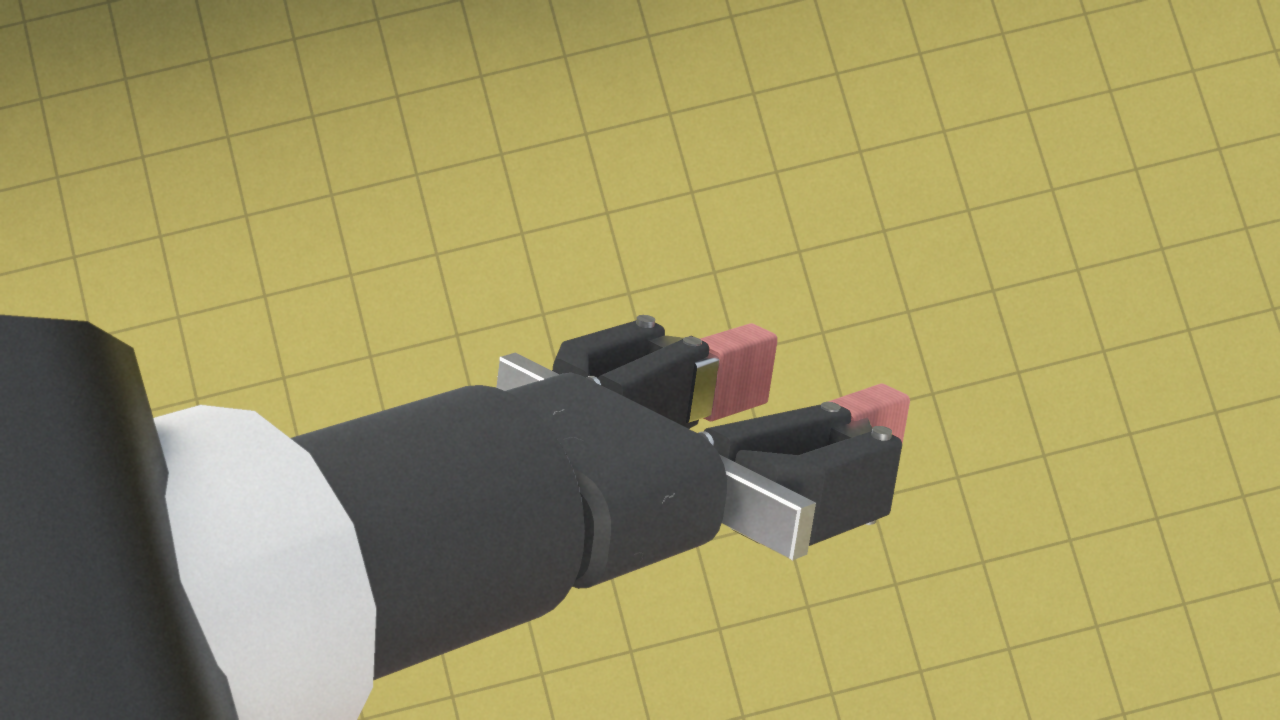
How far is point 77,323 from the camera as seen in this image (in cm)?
53.4

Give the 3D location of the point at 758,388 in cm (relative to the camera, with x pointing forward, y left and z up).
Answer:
(72.0, -2.8, -0.7)

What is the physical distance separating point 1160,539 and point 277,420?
26.8 centimetres

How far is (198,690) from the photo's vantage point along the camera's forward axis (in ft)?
1.705

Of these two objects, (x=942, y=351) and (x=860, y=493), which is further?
(x=942, y=351)

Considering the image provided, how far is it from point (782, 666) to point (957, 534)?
0.066m

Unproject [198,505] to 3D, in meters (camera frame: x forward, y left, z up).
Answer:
(0.545, 0.080, -0.026)

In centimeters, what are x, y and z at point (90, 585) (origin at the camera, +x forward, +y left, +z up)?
(50.8, 9.3, -3.8)

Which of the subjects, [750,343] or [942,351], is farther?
[942,351]

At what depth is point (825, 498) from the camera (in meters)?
0.654

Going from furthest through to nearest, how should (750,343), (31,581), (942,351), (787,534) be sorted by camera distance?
(942,351), (750,343), (787,534), (31,581)

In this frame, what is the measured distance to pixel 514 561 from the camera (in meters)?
0.605

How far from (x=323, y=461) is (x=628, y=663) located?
31.6 cm

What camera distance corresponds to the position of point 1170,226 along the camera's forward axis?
0.927 m

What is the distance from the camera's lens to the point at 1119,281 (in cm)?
92.2

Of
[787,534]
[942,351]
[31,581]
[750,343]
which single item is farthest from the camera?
[942,351]

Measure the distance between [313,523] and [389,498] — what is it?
3.0 centimetres

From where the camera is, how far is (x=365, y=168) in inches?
36.78

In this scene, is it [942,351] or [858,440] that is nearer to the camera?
[858,440]

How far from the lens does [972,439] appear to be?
0.907m

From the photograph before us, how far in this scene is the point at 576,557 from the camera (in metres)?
0.619

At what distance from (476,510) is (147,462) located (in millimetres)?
81

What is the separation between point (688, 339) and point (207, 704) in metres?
0.211
